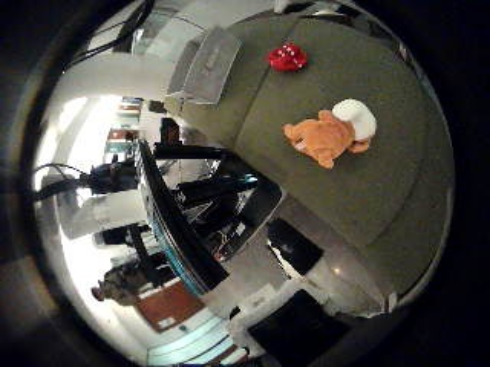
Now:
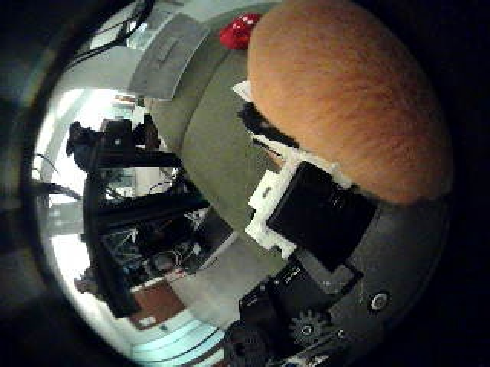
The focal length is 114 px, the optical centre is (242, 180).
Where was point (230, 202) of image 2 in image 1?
[289, 171]
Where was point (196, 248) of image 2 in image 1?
[241, 227]
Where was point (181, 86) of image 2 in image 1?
[226, 92]
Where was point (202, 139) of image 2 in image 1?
[261, 132]
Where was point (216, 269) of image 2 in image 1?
[245, 258]
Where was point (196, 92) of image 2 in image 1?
[247, 98]
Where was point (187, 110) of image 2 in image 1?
[240, 111]
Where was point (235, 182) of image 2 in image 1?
[292, 157]
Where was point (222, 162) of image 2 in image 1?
[281, 146]
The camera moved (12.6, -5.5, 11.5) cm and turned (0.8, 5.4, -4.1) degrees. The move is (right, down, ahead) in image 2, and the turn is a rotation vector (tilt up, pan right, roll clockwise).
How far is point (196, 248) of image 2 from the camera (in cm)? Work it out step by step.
Same point in image 1: (241, 227)
Lens distortion: too large to triangulate
Depth ≈ 44.5 cm
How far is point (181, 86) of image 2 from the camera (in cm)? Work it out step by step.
Same point in image 1: (226, 92)
Lens distortion: too large to triangulate
Depth ≈ 28.1 cm
